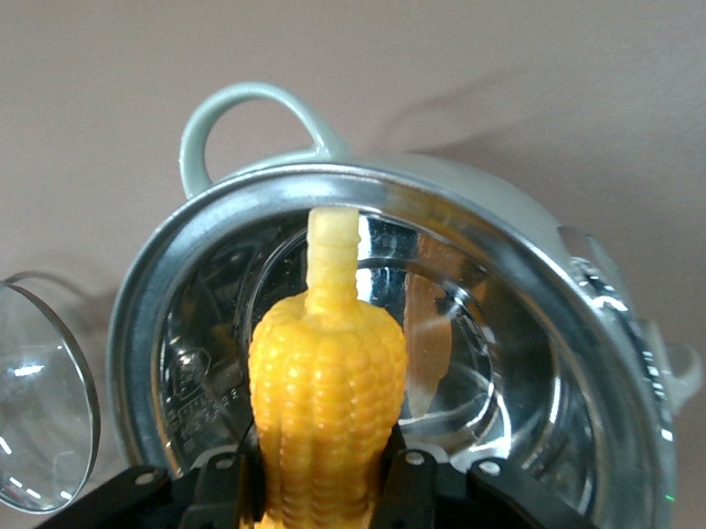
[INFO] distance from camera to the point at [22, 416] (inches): 15.9
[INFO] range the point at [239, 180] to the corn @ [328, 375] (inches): 3.2
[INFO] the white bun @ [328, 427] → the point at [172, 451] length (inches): Not found
